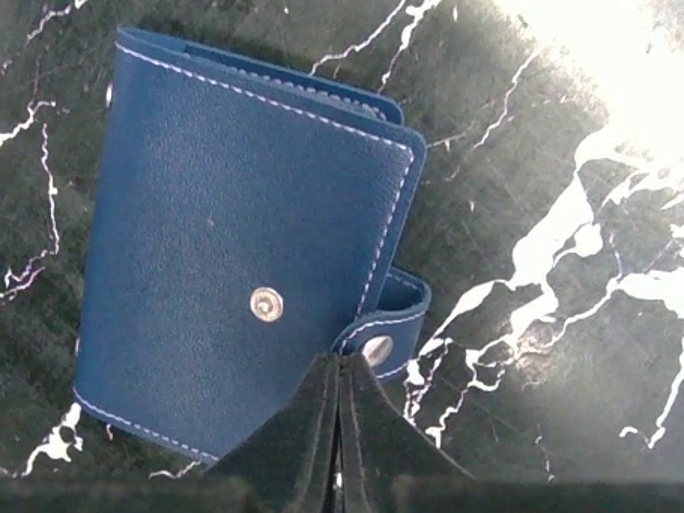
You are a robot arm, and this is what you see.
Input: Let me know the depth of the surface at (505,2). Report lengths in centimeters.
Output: The depth is 15.3 centimetres.
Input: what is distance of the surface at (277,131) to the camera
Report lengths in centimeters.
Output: I'd say 14.9 centimetres.
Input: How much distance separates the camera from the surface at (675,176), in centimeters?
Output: About 15.9 centimetres.
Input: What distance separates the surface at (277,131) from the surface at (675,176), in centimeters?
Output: Roughly 9.7 centimetres.
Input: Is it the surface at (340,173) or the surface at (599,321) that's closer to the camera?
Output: The closer one is the surface at (340,173).
